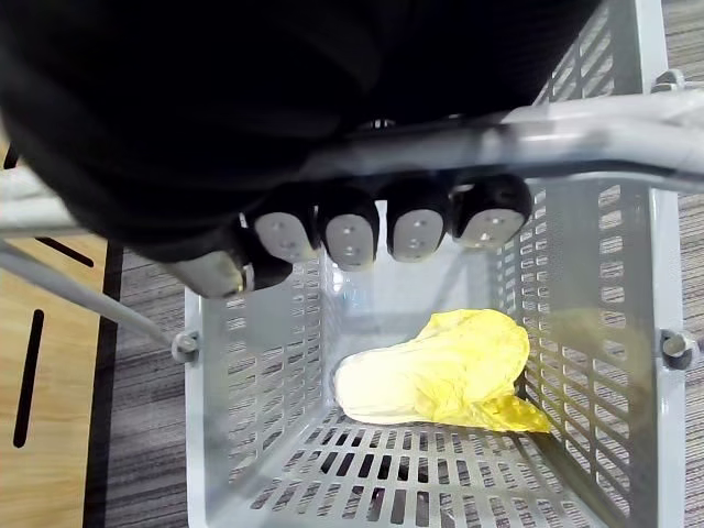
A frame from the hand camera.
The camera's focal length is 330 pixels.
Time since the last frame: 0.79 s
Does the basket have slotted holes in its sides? Yes, it does.
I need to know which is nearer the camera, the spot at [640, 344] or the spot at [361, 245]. spot at [361, 245]
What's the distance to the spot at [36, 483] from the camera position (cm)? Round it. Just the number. 52
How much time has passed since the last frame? 0.79 seconds have passed since the last frame.
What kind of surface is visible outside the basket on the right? A grey streaked floor.
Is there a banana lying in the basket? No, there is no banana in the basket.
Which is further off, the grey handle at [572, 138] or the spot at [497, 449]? spot at [497, 449]
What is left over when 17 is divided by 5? 2
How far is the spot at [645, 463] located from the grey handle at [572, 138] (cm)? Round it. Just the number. 17
